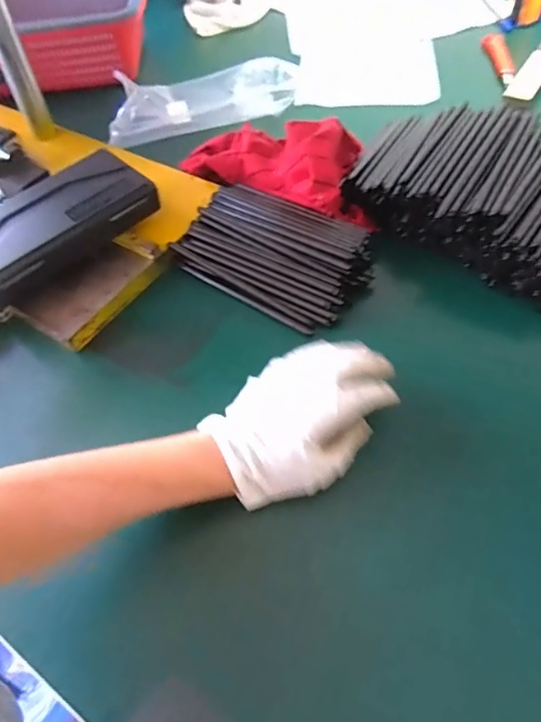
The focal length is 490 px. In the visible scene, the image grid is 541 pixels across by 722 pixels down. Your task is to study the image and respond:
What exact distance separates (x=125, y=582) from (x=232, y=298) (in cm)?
26.4

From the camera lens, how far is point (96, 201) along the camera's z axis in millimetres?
491

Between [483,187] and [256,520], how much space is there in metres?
0.354

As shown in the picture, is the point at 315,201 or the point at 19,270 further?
the point at 315,201

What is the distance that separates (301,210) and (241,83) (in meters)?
0.291

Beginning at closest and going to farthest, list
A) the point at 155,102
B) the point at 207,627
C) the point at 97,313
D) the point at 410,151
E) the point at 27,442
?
the point at 207,627 → the point at 27,442 → the point at 97,313 → the point at 410,151 → the point at 155,102

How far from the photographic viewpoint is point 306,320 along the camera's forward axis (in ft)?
1.502

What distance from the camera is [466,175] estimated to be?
0.467 meters

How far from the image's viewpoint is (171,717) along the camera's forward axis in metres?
0.298

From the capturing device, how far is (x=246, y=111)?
653mm

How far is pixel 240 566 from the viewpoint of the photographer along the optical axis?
34.8 centimetres

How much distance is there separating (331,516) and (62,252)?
343mm

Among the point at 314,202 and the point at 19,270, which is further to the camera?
the point at 314,202

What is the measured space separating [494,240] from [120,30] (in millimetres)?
585

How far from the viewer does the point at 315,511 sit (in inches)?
14.70

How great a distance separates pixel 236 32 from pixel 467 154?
0.525 m

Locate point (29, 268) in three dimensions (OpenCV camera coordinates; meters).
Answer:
(-0.222, -0.085, 0.455)

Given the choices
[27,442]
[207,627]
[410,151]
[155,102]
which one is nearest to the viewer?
[207,627]

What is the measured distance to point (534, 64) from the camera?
614 mm

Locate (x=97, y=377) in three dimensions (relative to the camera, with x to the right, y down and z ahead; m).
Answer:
(-0.160, 0.016, 0.457)

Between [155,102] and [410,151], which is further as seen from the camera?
[155,102]

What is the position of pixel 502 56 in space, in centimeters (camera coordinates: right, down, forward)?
(31.4, -41.2, 66.9)

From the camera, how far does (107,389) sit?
449 millimetres
